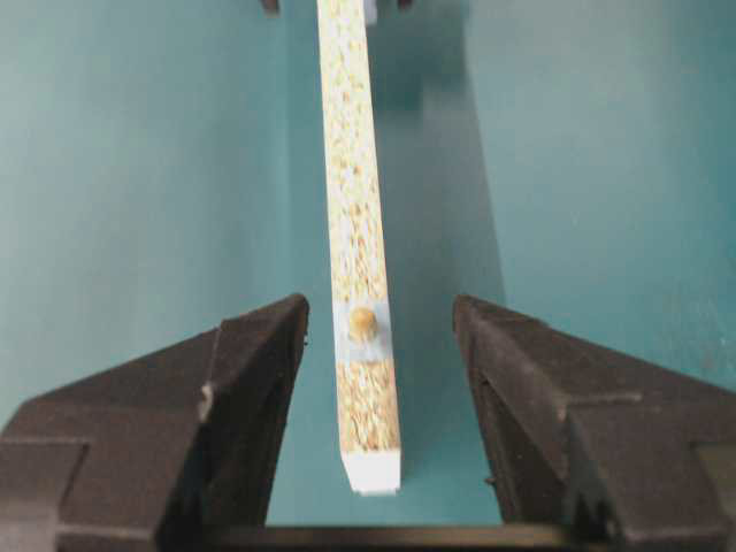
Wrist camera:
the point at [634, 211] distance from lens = 27.2 centimeters.
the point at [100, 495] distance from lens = 7.9 centimeters.
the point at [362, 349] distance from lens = 19.4 centimeters.
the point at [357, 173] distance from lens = 21.3 centimeters.
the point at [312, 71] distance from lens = 31.3 centimeters.
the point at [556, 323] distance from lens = 25.5 centimeters.
